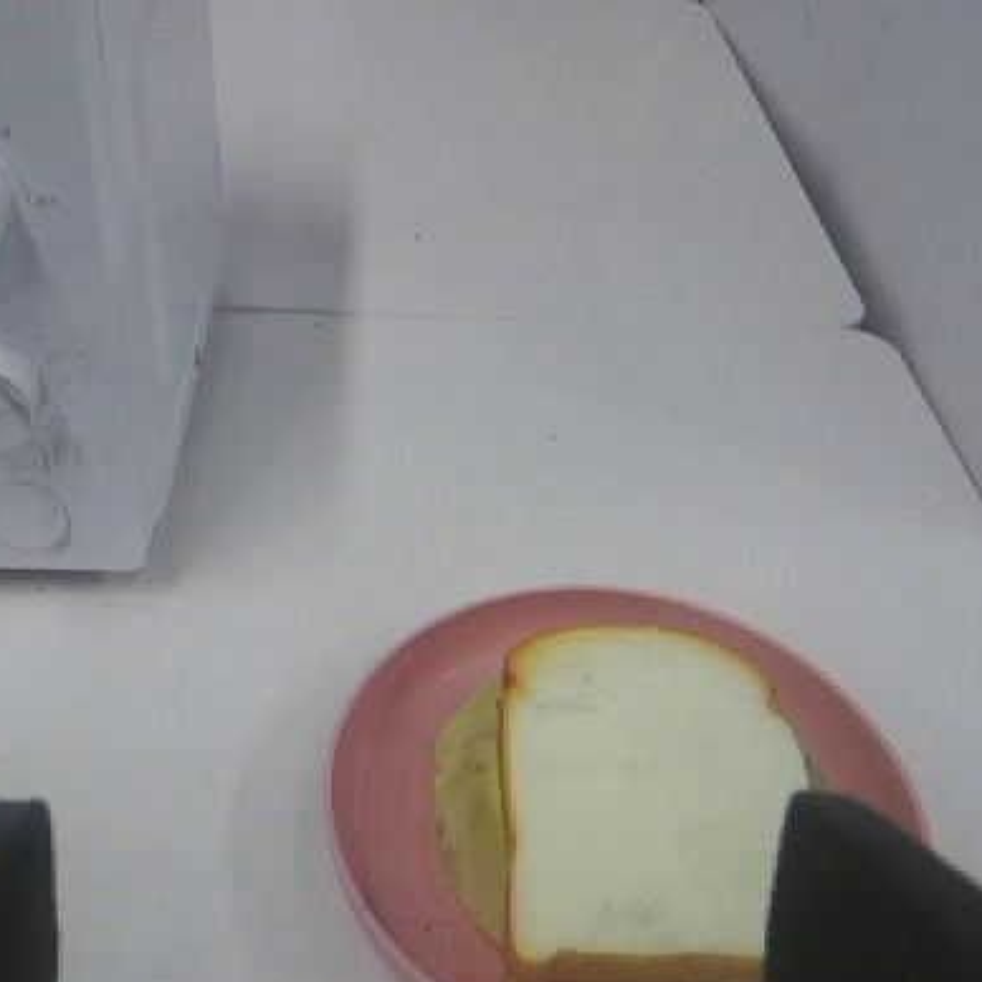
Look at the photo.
Question: Please estimate how far the pink plate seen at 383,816 lies ahead of the gripper tips along its pointing axis. Use millimetres.
Answer: 300

Question: Along the approach direction, how far must the gripper still advance to reach the round button seen at 24,517 (millimetres)?
Answer: 392

Question: Side of the round button seen at 24,517 with respect to the end effector: left or right?
Answer: left

Question: By how much, and which way, is the pink plate off to the side of the gripper (millimetres)? Use signs: + is right.
Answer: -5

